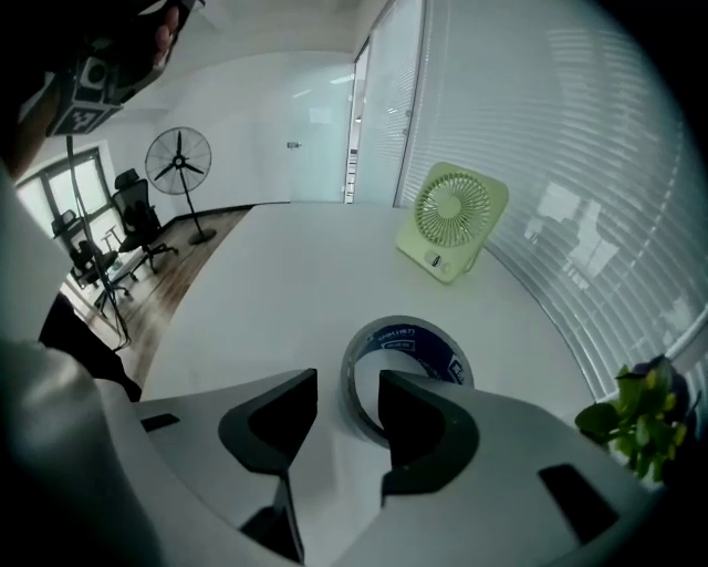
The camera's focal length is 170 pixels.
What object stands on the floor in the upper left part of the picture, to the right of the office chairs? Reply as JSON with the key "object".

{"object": "pedestal fan"}

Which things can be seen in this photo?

There are two fans, a roll of tape, a leafy plant, office chairs, a white table, window blinds and a gripper.

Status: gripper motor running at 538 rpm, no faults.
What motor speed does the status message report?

The status message reports a motor speed of 538 rpm.

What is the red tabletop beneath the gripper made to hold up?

The tabletop is white, not red.

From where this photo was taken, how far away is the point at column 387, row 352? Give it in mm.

140mm

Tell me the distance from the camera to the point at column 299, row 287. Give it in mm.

197mm

